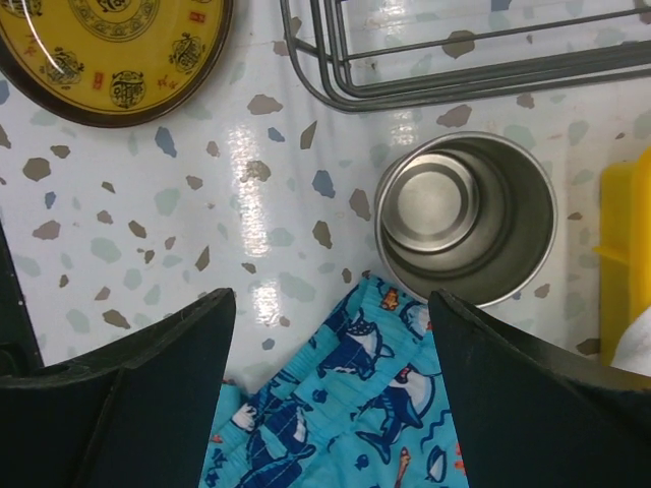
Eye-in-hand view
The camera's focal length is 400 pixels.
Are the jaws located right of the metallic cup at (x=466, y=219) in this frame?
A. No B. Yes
A
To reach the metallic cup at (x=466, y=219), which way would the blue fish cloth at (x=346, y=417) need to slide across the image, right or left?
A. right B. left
A
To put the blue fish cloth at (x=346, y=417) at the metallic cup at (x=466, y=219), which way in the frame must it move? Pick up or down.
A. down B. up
B
